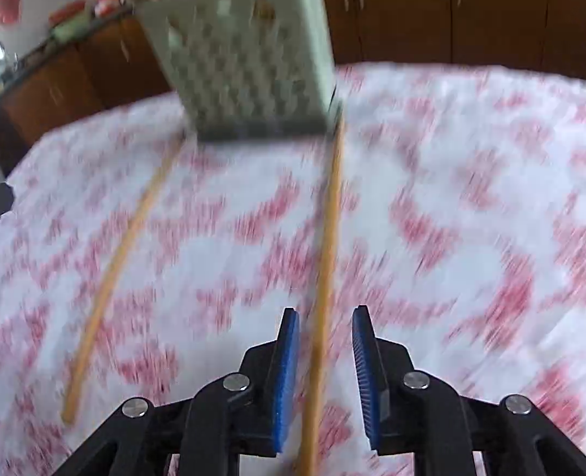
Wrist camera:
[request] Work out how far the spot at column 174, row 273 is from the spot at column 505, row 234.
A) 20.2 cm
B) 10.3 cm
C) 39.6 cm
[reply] A)
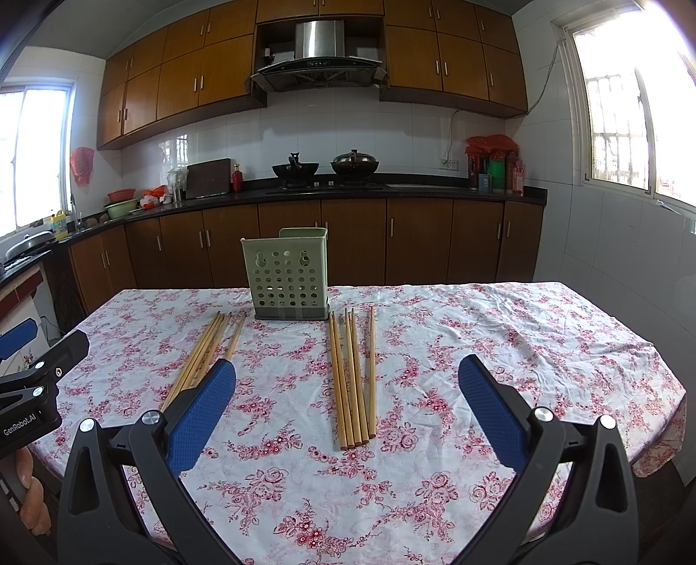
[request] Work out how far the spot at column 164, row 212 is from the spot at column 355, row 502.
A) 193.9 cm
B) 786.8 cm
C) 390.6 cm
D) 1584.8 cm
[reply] A)
